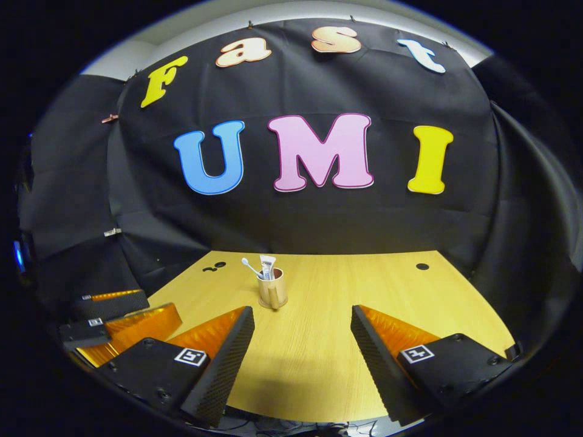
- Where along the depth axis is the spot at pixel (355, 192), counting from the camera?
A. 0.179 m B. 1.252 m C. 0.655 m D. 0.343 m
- C. 0.655 m
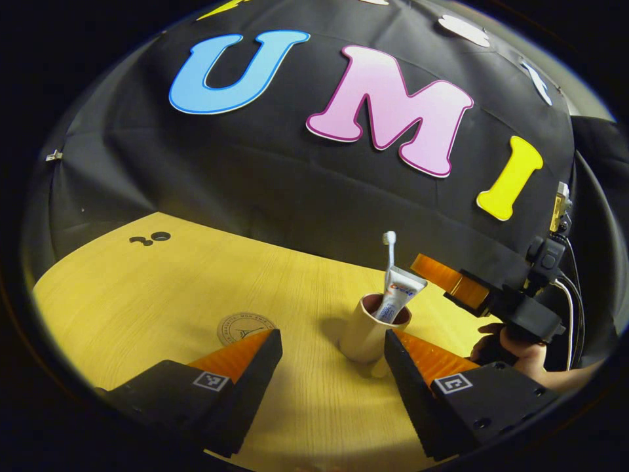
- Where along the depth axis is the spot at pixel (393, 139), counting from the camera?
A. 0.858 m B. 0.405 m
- B. 0.405 m
